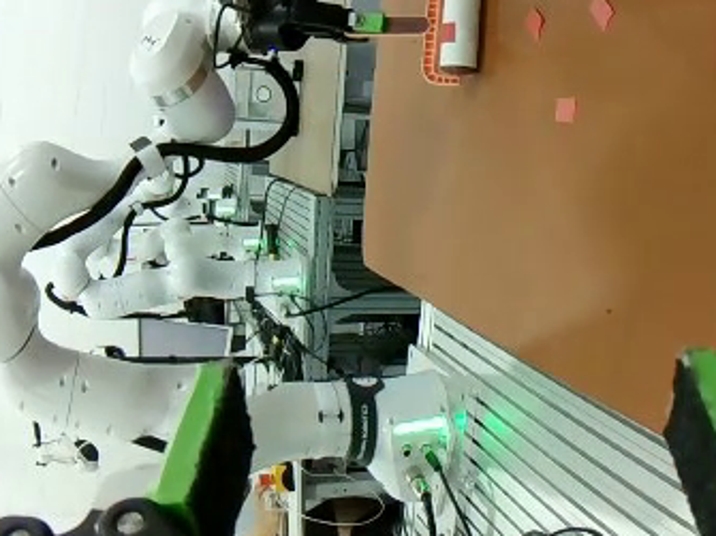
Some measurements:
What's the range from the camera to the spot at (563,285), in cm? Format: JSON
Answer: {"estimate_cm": 67.1}
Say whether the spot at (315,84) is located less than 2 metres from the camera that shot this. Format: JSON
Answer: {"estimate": false}
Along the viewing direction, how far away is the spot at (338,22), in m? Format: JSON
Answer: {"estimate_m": 0.881}
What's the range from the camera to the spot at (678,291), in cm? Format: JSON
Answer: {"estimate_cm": 51.0}
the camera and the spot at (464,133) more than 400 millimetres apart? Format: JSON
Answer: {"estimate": true}
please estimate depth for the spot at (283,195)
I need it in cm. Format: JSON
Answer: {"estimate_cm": 271.1}
